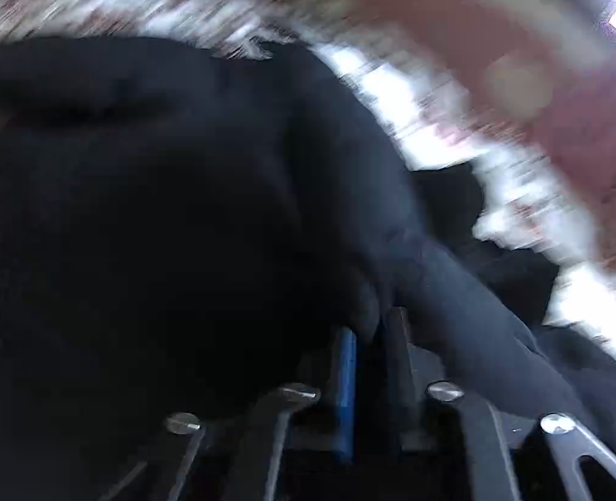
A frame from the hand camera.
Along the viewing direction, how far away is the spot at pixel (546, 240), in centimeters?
62.9 cm

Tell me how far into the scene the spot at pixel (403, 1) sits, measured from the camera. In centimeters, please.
97.4 cm

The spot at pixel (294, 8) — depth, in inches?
33.8 in

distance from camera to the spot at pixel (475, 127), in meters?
0.748 m

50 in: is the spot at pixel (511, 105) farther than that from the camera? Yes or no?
no

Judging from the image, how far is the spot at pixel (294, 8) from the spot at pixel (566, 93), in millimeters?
813 mm

